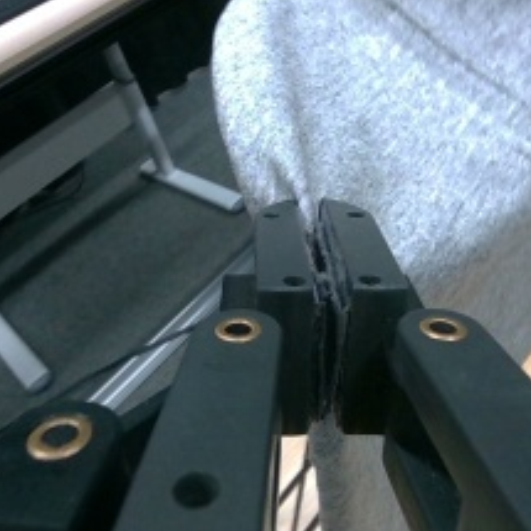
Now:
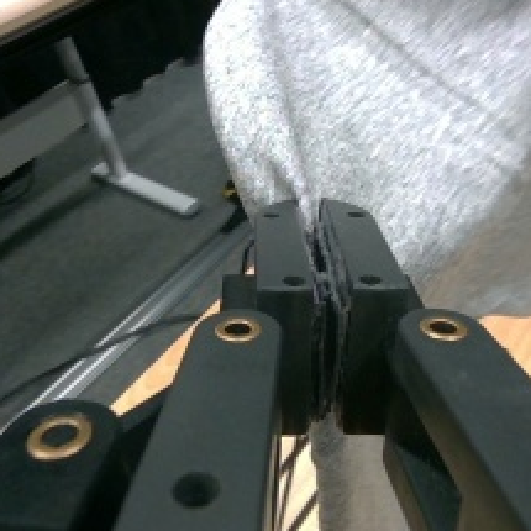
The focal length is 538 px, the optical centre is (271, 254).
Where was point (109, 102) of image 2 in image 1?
[155, 98]
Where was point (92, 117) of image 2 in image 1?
[138, 116]
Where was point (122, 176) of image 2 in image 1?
[169, 173]
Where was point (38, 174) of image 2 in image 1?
[88, 173]
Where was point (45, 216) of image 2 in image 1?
[96, 214]
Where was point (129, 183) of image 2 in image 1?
[176, 180]
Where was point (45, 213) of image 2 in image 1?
[96, 212]
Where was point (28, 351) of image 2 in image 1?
[84, 348]
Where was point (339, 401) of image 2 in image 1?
on the gripper
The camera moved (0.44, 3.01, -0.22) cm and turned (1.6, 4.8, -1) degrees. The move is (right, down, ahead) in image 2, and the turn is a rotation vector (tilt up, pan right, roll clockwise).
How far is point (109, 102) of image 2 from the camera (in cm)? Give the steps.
Match in image 1: (155, 98)
Lens distortion: small
Without the rotation = (155, 98) rotated by (-1.6, -4.8, 1) degrees = (111, 109)
Parallax in y = 109 - 102 = 7 px, too small to triangulate
Depth ≈ 228.0 cm
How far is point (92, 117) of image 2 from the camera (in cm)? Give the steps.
Match in image 1: (138, 116)
Lens distortion: small
Without the rotation = (138, 116) rotated by (-1.6, -4.8, 1) degrees = (93, 126)
Parallax in y = 126 - 117 = 9 px, too small to triangulate
Depth ≈ 171.1 cm
